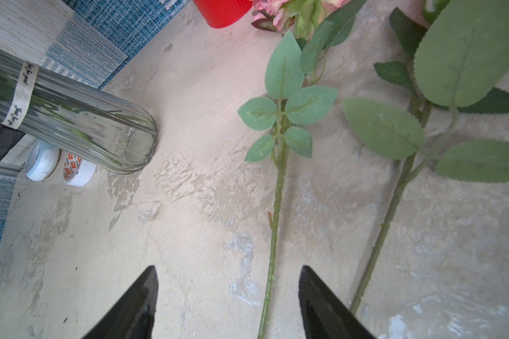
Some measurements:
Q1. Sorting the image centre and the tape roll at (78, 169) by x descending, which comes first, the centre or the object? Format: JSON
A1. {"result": "the centre"}

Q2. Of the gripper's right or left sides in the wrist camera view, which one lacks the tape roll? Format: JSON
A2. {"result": "right"}

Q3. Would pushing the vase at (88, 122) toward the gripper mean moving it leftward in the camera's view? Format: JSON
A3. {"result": "no"}

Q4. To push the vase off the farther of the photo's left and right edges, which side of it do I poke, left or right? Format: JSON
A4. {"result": "left"}

